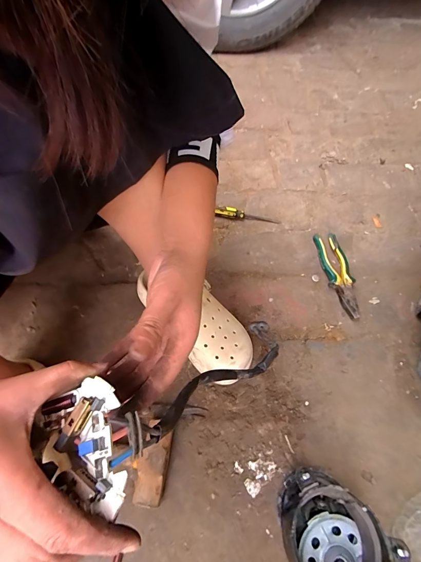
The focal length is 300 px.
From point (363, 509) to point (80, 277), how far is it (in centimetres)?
57.4

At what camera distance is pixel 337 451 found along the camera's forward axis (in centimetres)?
44.7

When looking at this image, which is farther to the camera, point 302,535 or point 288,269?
point 288,269

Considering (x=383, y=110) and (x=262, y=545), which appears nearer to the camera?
(x=262, y=545)

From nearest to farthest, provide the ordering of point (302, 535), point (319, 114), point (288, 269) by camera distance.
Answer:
point (302, 535)
point (288, 269)
point (319, 114)

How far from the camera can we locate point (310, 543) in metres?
0.39

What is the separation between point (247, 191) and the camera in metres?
0.73

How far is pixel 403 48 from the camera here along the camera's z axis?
3.938 ft

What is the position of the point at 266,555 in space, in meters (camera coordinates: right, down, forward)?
(0.073, 0.356, 0.387)

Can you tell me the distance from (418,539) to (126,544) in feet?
1.31

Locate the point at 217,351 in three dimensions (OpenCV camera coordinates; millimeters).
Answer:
(11, 110, 466)

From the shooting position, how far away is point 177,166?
307 mm

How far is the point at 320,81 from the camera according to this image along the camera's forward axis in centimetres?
101.4

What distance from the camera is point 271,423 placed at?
1.523ft

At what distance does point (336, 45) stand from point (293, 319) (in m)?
1.19

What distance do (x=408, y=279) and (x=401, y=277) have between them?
0.047ft

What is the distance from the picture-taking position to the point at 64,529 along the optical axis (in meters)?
0.16

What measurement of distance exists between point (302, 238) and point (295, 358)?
0.27 meters

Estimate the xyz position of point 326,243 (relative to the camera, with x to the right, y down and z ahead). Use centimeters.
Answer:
(24.7, -8.1, 63.7)

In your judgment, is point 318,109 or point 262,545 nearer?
point 262,545

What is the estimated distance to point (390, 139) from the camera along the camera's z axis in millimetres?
821

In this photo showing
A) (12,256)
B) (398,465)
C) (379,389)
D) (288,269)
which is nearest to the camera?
(12,256)

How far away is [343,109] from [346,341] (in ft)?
2.50
